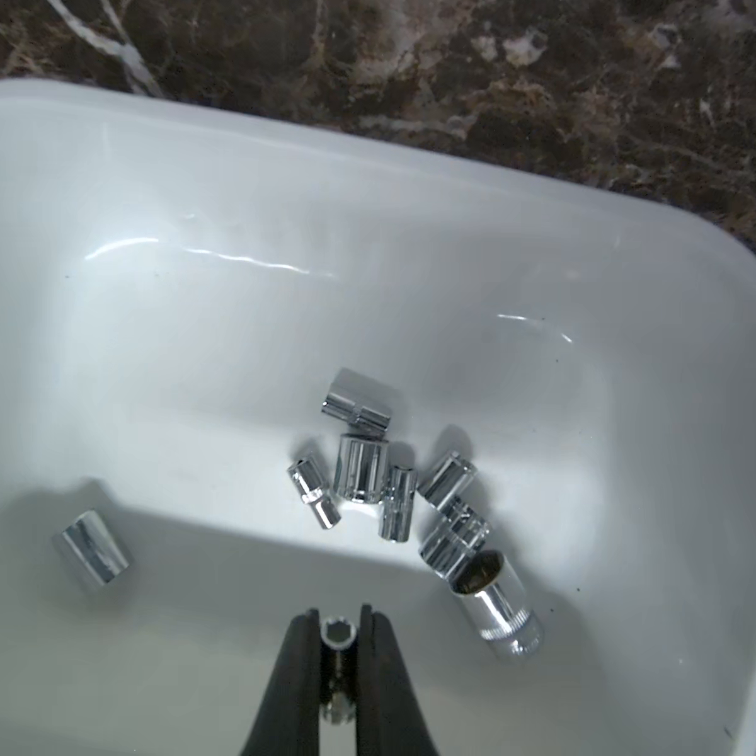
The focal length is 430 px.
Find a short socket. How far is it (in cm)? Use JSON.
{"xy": [488, 589], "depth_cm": 15.1}
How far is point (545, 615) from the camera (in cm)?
16.4
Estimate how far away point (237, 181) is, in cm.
12.2
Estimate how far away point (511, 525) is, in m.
0.162
